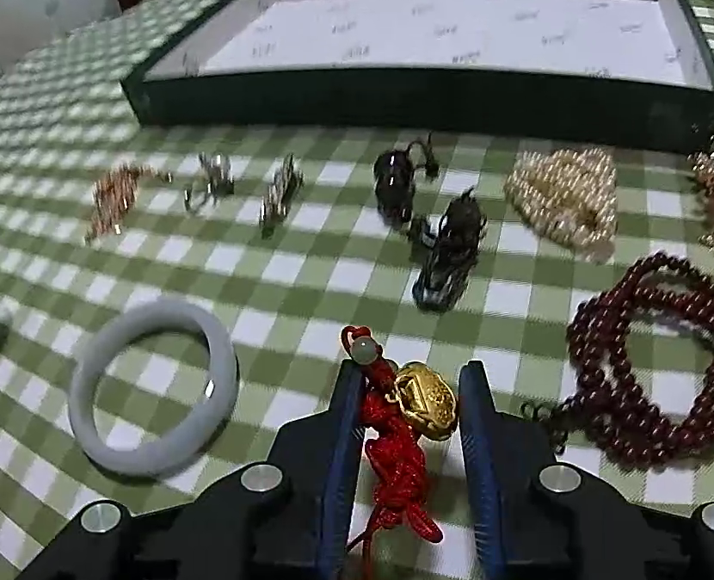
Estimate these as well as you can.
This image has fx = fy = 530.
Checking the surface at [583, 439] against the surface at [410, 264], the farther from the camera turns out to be the surface at [410, 264].
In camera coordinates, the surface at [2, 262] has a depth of 254 millimetres.
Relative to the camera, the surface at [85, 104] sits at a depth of 370 millimetres.
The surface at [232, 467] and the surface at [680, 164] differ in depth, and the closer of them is the surface at [232, 467].
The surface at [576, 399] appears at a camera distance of 143 millimetres.
